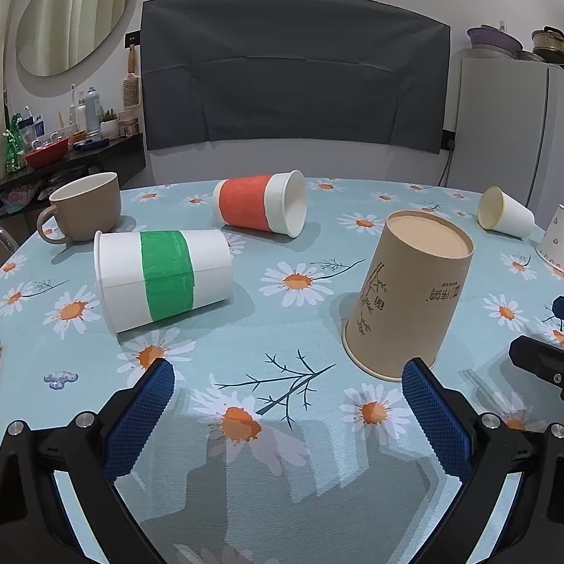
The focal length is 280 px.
From this photo, how wide is the orange-banded cup at (268, 202) in cm?
roughly 5.7 centimetres
What's the overall length of the orange-banded cup at (268, 202) in cm?
10.7 centimetres or so.
Find which of the brown paper cup at (419, 266) and the beige mug at (86, 206) lies farther from the camera.
The beige mug.
